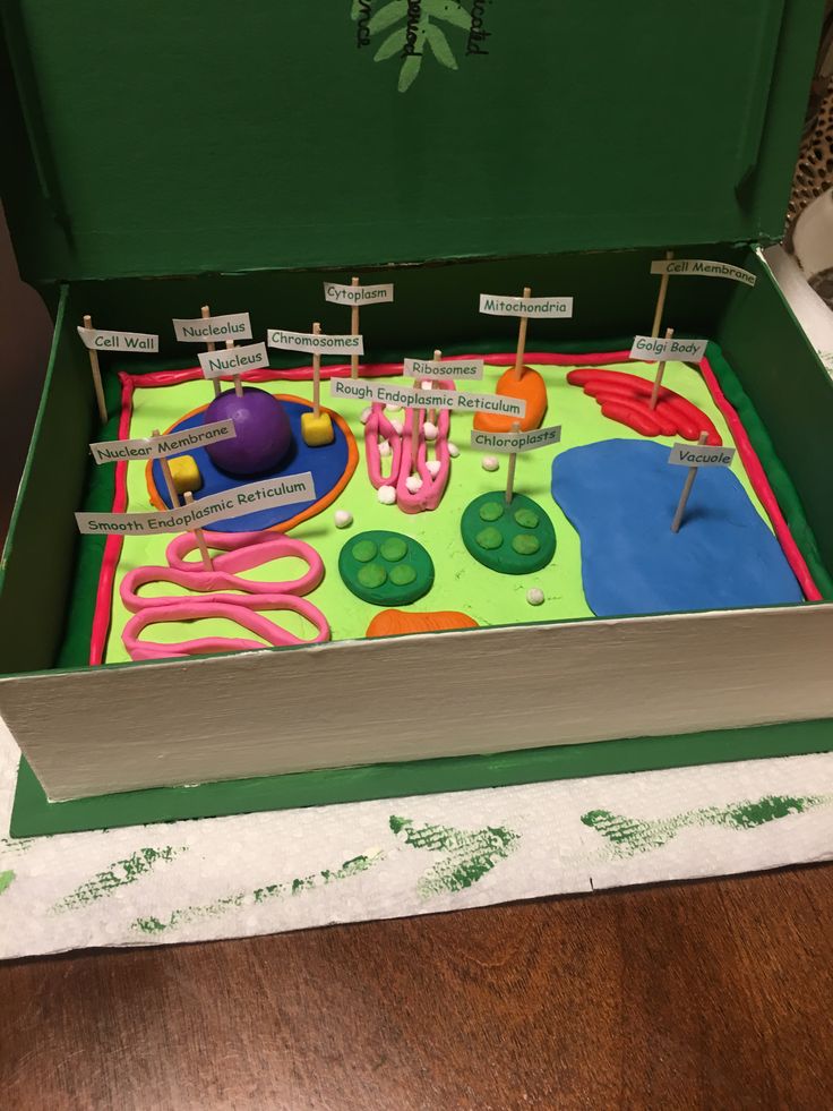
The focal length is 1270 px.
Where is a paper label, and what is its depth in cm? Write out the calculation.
Location: (204, 510)
Edge pixels: (79, 530), (312, 487)
Apparent size = sqrt((312 - 79)**2 + (530 - 487)**2) = 237 px
True size ~ 8.1 cm
Distance from the camera = focal length * true size / apparent size = 1270 * 8.1 / 237 = 43.4 cm
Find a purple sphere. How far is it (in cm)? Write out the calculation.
Location: (250, 432)
Edge pixels: (248, 386), (250, 473)
Apparent size = sqrt((250 - 248)**2 + (473 - 386)**2) = 87 px
True size ~ 3.4 cm
Distance from the camera = focal length * true size / apparent size = 1270 * 3.4 / 87 = 49.6 cm
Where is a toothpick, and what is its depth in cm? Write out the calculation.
Location: (96, 375)
Edge pixels: (86, 316), (104, 424)
Apparent size = sqrt((104 - 86)**2 + (424 - 316)**2) = 109 px
True size ~ 4.4 cm
Distance from the camera = focal length * true size / apparent size = 1270 * 4.4 / 109 = 51.3 cm
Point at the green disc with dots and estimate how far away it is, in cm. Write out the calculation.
Location: (508, 533)
Edge pixels: (463, 512), (554, 554)
Apparent size = sqrt((554 - 463)**2 + (554 - 512)**2) = 100 px
True size ~ 3.8 cm
Distance from the camera = focal length * true size / apparent size = 1270 * 3.8 / 100 = 48.3 cm
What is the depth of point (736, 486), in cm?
51.4
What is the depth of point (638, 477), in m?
0.515
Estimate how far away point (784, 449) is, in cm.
51.8
